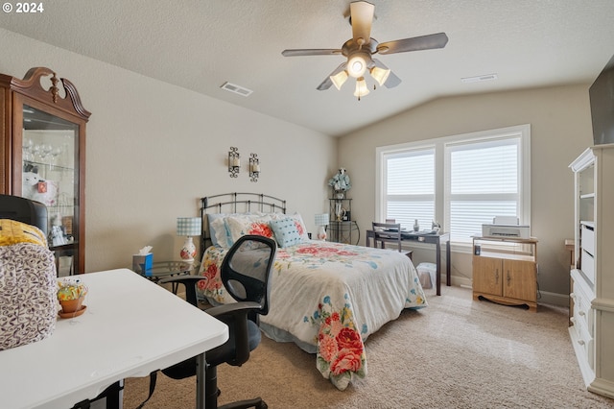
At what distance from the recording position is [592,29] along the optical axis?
215cm

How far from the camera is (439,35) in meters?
1.69

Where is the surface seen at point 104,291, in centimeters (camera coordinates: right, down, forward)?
(-89, 38, 117)

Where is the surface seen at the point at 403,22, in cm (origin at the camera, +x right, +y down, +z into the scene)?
(81, -153, 223)

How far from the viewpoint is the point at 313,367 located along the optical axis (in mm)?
1921

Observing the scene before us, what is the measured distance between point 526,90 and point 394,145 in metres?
1.76

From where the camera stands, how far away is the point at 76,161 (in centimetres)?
214

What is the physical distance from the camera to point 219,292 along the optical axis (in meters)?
2.74

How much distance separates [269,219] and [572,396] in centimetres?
296

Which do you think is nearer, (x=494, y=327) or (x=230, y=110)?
(x=494, y=327)

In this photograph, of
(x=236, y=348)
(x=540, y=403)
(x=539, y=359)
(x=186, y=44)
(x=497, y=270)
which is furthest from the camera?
(x=497, y=270)

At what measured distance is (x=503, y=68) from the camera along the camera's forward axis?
9.48ft

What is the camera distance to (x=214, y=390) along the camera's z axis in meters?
1.26

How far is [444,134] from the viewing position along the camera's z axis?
398cm

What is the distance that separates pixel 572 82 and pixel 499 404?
3.50 m

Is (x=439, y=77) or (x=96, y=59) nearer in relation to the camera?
(x=96, y=59)

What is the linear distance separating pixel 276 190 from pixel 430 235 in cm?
229

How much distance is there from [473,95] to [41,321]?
4.66 meters

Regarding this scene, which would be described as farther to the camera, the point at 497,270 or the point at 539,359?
the point at 497,270

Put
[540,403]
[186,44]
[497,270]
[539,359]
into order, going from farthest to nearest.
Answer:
1. [497,270]
2. [186,44]
3. [539,359]
4. [540,403]

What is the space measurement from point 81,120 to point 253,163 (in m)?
1.96

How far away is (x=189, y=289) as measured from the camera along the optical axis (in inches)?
61.4

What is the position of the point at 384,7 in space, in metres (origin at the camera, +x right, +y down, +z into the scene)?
(0.60, -1.54, 2.07)
